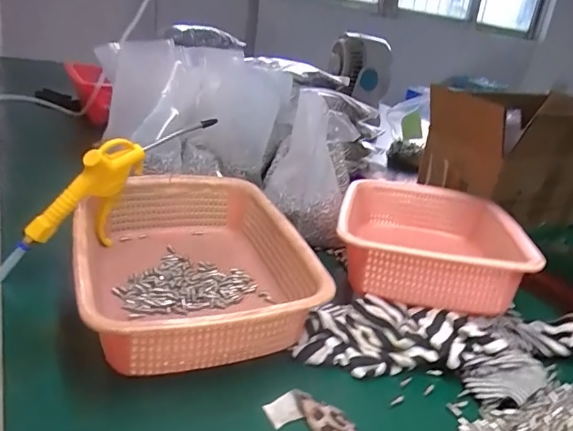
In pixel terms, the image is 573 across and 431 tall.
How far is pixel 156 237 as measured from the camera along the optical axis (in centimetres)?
62.4

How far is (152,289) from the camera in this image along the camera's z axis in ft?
1.713

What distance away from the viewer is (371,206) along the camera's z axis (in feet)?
2.379

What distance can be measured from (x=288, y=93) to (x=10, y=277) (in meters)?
0.514

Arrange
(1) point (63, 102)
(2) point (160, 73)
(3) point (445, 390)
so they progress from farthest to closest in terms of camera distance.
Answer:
(1) point (63, 102) > (2) point (160, 73) > (3) point (445, 390)

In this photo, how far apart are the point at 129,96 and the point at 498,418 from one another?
943mm

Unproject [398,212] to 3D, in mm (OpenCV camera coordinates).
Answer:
(174, -5, 733)

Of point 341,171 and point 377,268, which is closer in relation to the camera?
point 377,268

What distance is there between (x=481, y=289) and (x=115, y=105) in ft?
2.888

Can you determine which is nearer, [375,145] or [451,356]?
[451,356]

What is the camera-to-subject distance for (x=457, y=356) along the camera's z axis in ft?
1.466

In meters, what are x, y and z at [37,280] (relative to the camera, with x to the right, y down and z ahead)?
(-0.265, 0.069, 0.529)

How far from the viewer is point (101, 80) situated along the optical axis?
101.2cm

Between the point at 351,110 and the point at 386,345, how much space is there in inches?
23.19

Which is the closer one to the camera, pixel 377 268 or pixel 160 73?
pixel 377 268

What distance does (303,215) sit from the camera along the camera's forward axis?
2.054 feet

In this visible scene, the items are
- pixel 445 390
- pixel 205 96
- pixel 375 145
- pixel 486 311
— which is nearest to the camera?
pixel 445 390

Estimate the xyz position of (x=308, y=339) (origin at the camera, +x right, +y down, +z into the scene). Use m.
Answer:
(0.022, 0.119, 0.468)

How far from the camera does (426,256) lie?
47.2cm

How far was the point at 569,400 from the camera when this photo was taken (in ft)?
1.427

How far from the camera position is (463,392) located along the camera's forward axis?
17.28 inches

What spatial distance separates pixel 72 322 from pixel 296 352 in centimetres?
25.0

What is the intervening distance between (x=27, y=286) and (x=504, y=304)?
0.504 metres
